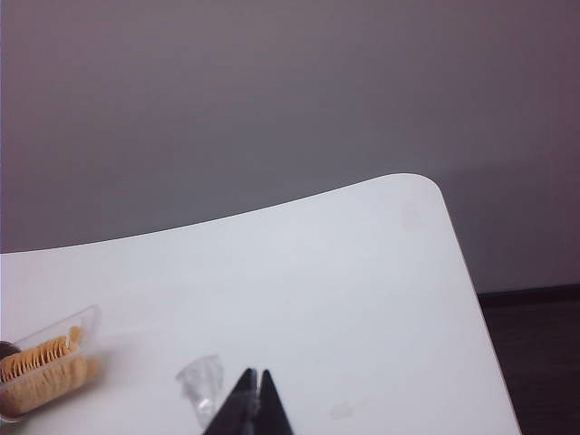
the chips located at [36, 372] sideways distance from gripper: 0.205m left
distance from camera to the chips located at [36, 372]: 0.336m
